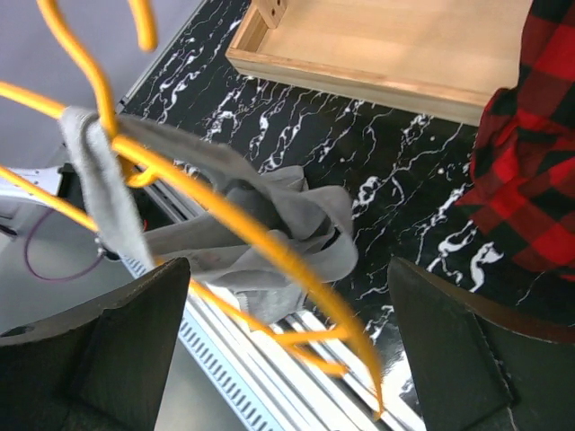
How far should you strafe to line up with the plaid shirt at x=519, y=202? Answer: 26.9 cm right
In gripper-forward terms, how far away is the plaid shirt from the tips? Answer: 19.4 cm
